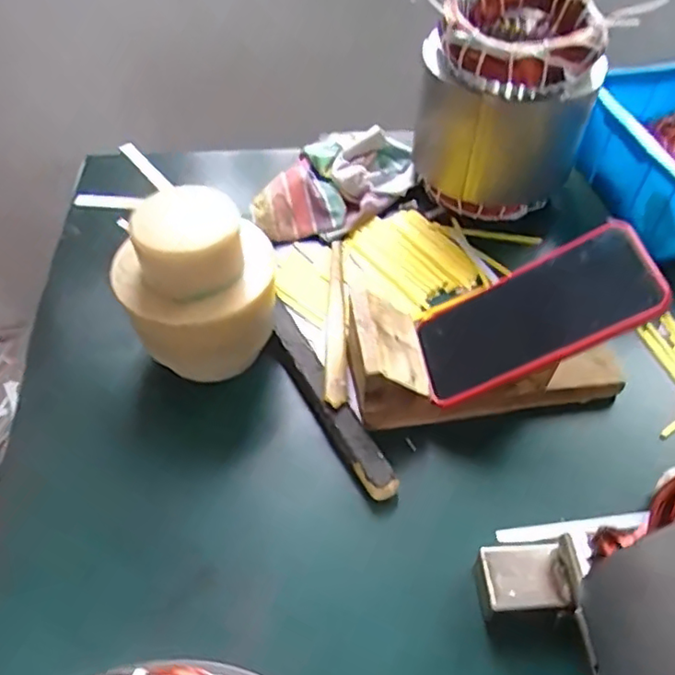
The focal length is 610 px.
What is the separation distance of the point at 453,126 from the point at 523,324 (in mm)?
318

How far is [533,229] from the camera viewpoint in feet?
2.01

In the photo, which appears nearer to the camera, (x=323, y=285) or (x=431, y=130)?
(x=323, y=285)

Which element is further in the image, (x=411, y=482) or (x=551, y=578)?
(x=411, y=482)

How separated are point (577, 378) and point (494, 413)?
0.228 ft

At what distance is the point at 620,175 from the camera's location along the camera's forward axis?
60.8cm

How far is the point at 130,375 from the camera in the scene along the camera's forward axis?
49.1 cm

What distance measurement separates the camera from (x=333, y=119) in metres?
1.13

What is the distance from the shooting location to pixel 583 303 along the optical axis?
16.32 inches

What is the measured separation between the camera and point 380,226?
1.939ft

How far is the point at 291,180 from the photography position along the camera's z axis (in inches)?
23.16

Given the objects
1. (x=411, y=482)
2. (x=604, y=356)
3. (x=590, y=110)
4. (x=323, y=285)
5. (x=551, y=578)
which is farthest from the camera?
(x=590, y=110)

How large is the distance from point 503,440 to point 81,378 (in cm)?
33.4

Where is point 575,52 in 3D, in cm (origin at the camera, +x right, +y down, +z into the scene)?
(19.0, -22.7, 50.6)

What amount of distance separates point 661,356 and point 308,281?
30.5cm

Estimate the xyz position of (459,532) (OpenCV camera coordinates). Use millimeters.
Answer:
(81, 130, 397)

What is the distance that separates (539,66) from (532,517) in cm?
34.6

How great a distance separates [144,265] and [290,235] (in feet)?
0.63

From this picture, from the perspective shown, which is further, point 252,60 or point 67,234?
point 252,60

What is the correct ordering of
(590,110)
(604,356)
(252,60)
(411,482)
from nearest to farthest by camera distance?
(411,482) < (604,356) < (590,110) < (252,60)

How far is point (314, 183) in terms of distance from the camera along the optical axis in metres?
0.59

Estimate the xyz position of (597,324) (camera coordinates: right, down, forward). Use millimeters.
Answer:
(170, -8, 400)

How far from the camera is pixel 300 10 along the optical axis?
106.5 cm
